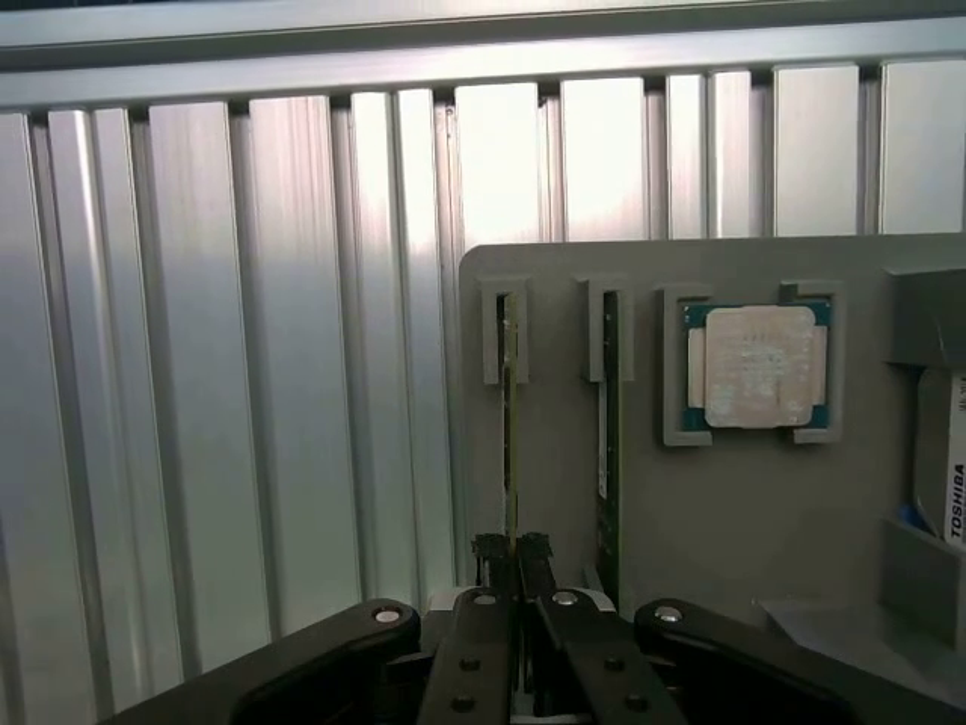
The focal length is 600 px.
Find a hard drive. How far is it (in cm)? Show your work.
Pixel: (947, 484)
Opposite edges: (938, 369), (938, 536)
Size in the image = 536 - 369 = 167 px
Physical size ≈ 5.9 cm
Depth = focal length × physical size / size in the image = 600 × 5.9 / 167 = 21.2 cm
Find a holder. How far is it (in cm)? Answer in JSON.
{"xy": [817, 435], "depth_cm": 21.3}
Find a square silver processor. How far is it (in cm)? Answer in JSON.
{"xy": [755, 366], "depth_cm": 20.9}
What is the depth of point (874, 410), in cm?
22.1
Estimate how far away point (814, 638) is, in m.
0.21
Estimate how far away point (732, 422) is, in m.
0.21
